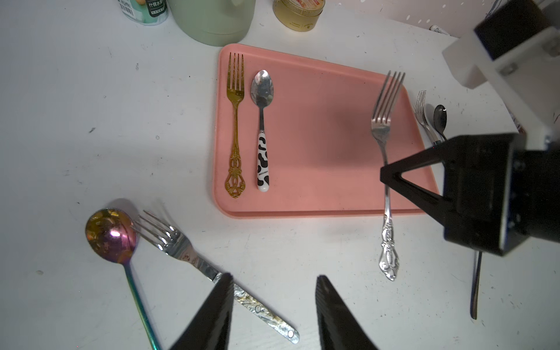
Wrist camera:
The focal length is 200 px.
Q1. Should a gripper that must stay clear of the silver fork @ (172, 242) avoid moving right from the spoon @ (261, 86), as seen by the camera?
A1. No.

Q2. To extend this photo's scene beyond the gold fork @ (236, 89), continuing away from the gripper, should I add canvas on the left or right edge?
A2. Left.

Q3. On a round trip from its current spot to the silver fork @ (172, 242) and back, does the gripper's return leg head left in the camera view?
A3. No.

